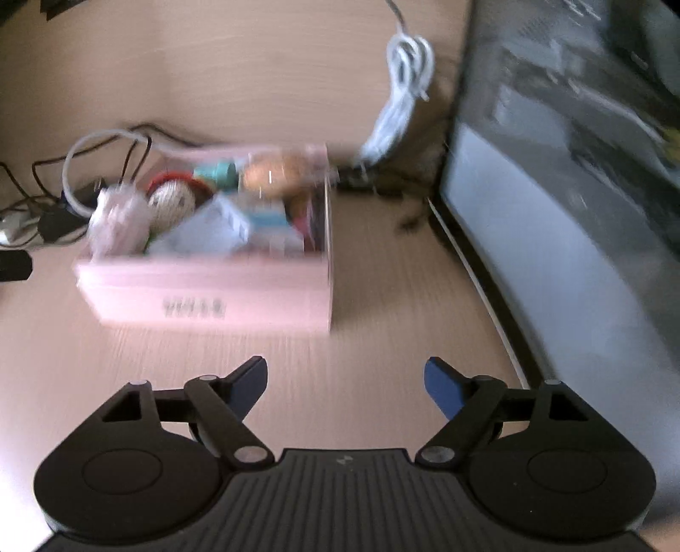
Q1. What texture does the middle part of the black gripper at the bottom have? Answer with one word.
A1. Ridged

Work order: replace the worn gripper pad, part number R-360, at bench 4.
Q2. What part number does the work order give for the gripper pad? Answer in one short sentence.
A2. The part number is R-360.

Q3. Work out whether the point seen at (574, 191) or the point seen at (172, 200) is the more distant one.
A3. point seen at (172, 200)

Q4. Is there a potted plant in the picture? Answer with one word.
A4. No

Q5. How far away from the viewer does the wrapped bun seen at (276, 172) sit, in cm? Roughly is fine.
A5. 24

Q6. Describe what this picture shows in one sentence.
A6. A black two-fingered gripper is in front of a light wooden surface holding an open pink box of assorted small items, with cables behind it and a large dark, glossy panel on the right.

